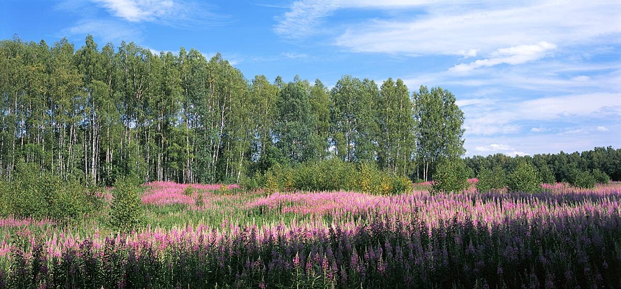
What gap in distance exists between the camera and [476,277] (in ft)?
13.9

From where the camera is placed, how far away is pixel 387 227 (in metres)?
6.61

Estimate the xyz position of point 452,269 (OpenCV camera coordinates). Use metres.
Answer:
(1.70, 1.49, 4.85)

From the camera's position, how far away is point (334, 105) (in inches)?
1804

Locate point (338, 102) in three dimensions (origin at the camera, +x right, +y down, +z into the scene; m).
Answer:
(3.16, -4.76, 45.38)

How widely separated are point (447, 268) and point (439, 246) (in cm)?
100

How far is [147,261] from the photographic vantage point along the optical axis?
16.7ft

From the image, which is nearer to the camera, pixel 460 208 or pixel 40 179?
pixel 460 208

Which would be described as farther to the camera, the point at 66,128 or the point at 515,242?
the point at 66,128

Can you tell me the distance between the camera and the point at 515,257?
477 cm

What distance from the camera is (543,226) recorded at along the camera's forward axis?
6.30 meters

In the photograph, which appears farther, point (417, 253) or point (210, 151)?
point (210, 151)

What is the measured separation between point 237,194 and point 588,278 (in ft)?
63.4

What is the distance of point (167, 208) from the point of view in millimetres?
16812

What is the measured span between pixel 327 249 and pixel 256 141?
38988 mm

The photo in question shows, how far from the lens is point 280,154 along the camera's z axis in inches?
1516

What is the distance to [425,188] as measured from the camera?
29.1 meters

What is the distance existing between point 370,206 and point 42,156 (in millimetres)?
32727

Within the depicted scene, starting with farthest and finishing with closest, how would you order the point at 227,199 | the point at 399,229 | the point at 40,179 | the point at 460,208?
1. the point at 227,199
2. the point at 40,179
3. the point at 460,208
4. the point at 399,229

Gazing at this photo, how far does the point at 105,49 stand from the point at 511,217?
138 feet

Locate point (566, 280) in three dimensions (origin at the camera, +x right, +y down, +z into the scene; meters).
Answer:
(2.76, 1.47, 4.36)

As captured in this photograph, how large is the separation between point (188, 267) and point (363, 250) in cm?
265

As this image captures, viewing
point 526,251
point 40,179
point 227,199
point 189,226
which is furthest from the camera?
point 227,199
